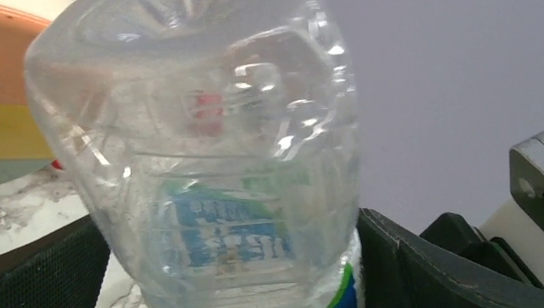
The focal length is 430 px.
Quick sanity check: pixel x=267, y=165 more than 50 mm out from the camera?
Yes.

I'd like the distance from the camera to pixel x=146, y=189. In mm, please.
97 mm.

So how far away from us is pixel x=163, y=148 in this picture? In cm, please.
9.3 cm.

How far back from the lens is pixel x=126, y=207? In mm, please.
99 mm.

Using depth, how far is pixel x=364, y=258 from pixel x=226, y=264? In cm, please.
4.9 cm.

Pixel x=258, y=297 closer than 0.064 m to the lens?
No.

